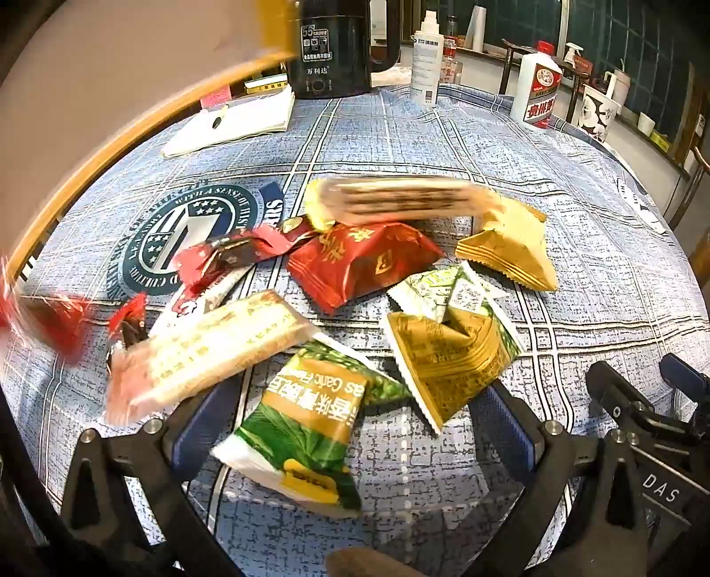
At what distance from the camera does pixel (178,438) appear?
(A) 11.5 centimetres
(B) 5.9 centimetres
B
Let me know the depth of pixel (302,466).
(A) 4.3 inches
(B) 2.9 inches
B
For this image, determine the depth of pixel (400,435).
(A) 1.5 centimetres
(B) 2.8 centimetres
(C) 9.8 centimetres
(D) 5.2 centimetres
C
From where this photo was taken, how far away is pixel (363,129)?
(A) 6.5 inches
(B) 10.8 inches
B
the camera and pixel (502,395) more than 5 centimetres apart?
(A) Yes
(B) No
A
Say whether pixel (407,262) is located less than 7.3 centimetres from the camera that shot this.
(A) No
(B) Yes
A
